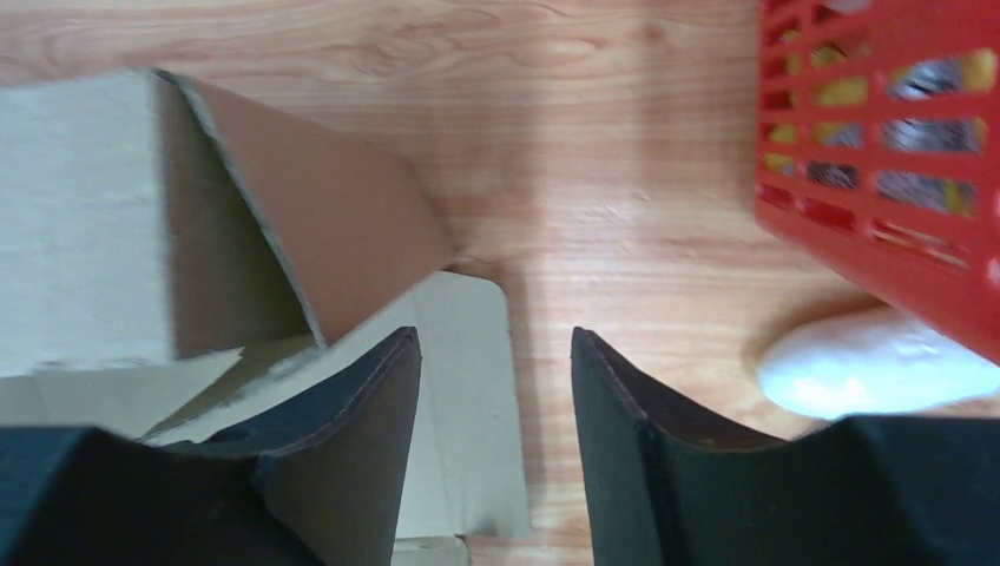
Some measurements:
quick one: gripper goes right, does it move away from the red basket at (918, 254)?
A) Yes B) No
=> B) No
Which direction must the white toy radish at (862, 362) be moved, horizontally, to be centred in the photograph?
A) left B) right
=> A) left
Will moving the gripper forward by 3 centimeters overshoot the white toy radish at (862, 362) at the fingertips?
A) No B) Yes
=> A) No
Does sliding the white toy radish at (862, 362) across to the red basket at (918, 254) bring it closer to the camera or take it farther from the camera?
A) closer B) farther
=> A) closer
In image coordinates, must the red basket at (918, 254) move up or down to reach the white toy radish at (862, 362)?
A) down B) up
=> A) down
